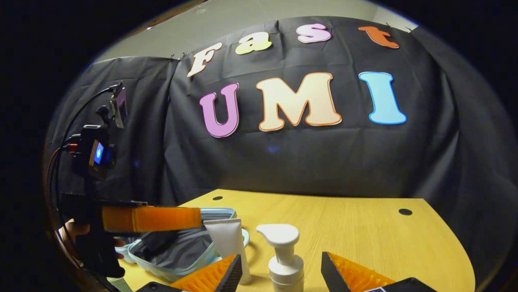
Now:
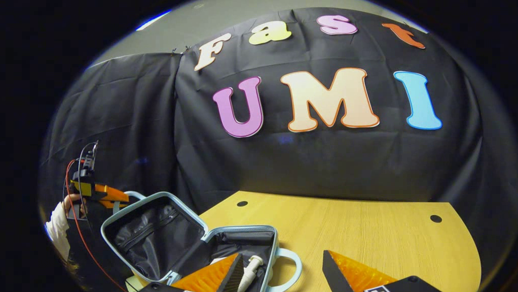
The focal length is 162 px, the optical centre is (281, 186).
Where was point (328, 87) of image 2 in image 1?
[295, 91]
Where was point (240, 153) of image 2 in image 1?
[219, 152]
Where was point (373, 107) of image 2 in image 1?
[336, 107]
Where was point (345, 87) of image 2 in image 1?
[311, 90]
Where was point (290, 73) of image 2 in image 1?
[265, 80]
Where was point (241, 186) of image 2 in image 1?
[219, 184]
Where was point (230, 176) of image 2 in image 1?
[210, 174]
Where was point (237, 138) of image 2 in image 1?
[217, 138]
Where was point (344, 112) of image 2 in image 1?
[308, 112]
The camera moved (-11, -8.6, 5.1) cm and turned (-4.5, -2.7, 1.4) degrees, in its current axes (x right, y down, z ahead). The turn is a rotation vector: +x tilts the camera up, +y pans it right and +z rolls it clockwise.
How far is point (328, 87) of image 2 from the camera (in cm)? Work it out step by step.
Match in image 1: (295, 91)
Lens distortion: too large to triangulate
Estimated depth ≈ 54.9 cm
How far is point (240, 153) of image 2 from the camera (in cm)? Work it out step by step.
Match in image 1: (219, 152)
Lens distortion: too large to triangulate
Estimated depth ≈ 80.3 cm
